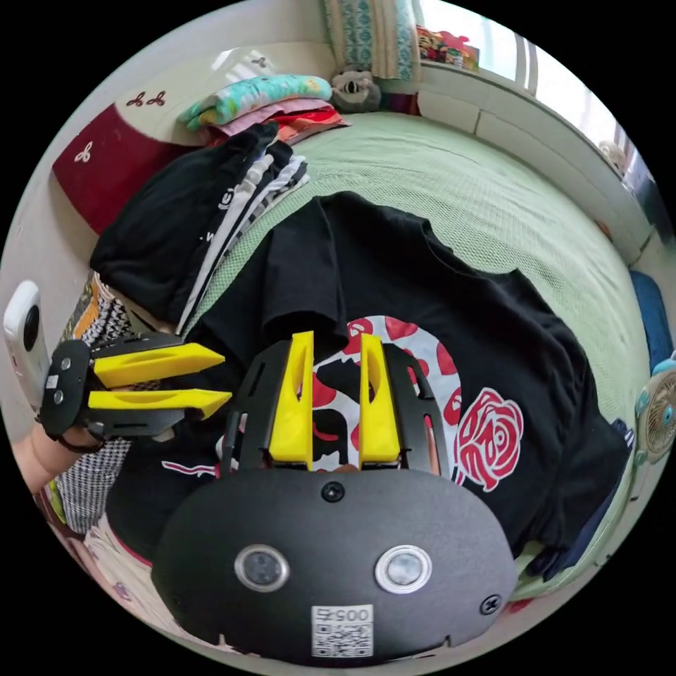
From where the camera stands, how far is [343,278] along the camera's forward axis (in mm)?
223

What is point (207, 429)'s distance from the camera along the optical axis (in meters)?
0.193

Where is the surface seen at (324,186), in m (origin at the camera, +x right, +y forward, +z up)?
(-0.027, 0.297, 0.290)

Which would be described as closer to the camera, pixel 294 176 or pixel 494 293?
pixel 494 293

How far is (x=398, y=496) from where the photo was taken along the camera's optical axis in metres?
0.044

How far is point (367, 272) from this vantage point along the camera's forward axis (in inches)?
8.80

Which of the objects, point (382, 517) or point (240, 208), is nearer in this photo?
point (382, 517)

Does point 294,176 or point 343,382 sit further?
point 294,176

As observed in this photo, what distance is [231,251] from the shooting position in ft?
0.869

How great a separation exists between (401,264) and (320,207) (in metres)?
0.148

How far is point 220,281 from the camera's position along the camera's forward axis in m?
0.251

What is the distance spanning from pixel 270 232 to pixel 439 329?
0.839 ft

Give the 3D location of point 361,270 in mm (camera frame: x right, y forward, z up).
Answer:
(26, 224, 88)

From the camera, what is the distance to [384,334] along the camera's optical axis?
0.202 metres

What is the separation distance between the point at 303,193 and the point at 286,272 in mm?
217

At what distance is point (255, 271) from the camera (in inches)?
8.96

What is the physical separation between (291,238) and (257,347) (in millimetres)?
144

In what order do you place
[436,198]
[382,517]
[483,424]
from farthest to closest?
[436,198], [483,424], [382,517]

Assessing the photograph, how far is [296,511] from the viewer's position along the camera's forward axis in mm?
40

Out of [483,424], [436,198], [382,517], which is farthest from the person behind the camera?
[436,198]

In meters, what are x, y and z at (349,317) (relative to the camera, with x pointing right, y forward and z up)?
(0.011, 0.210, 0.029)

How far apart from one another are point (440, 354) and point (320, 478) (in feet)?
0.596

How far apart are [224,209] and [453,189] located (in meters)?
0.413
